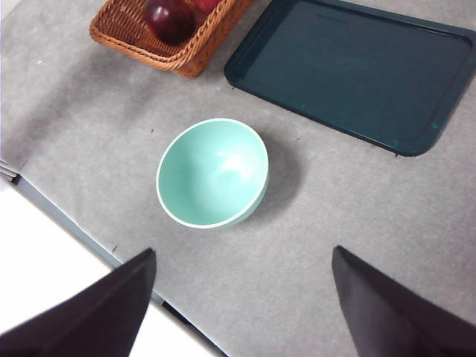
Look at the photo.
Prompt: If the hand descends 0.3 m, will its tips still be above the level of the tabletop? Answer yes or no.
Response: no

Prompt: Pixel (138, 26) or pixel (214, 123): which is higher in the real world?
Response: pixel (214, 123)

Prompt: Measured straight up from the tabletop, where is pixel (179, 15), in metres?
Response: 0.043

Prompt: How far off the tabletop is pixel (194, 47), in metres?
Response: 0.060

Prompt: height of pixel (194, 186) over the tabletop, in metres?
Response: 0.017

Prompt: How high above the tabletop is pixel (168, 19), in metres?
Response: 0.049

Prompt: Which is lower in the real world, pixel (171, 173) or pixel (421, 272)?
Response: pixel (421, 272)

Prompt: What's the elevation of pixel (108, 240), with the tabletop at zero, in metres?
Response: 0.000

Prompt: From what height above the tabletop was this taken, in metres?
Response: 0.339

